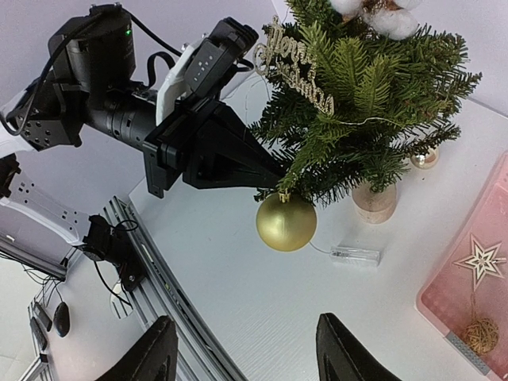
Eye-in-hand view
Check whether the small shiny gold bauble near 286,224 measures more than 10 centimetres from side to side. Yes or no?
No
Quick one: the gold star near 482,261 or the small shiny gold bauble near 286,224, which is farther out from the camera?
gold star
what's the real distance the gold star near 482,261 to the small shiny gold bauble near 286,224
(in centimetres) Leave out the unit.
34.2
